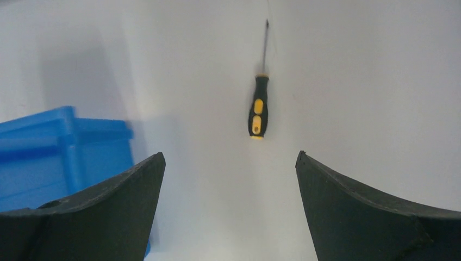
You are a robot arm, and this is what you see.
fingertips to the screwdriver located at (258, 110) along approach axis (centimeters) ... 12.4
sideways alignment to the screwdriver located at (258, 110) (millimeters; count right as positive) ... 34
